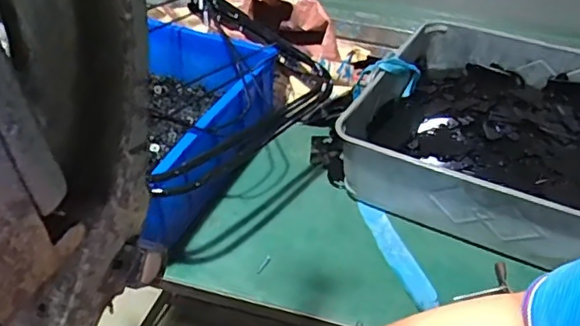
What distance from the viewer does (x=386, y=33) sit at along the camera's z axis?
3.426 feet

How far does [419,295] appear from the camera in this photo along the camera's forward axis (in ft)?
2.45

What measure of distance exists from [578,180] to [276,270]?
0.46m

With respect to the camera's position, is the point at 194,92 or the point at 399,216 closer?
the point at 399,216

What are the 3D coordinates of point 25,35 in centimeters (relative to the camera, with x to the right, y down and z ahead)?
(-10.8, -5.2, 24.5)

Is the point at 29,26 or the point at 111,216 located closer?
the point at 29,26

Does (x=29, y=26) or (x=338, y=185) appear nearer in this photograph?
(x=29, y=26)

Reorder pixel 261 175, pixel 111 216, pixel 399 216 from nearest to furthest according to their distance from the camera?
1. pixel 111 216
2. pixel 399 216
3. pixel 261 175

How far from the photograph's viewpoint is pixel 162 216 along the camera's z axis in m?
0.79

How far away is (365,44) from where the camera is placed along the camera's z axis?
1068mm

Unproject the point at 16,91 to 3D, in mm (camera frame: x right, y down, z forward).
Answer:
(-91, -24, 202)

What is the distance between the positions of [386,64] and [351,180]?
19.2cm

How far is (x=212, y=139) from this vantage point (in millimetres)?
797

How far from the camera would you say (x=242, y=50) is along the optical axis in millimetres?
965

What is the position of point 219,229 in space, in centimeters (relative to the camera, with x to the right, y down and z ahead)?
(-10.4, 9.8, 85.9)

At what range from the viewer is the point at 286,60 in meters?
0.96

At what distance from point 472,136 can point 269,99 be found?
352 mm

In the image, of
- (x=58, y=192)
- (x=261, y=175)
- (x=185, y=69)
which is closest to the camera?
(x=58, y=192)

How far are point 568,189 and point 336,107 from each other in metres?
0.41

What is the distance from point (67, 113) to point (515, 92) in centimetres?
84.7

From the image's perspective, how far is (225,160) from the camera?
2.559ft

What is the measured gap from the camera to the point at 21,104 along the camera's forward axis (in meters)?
0.20

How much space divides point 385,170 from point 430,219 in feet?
0.32
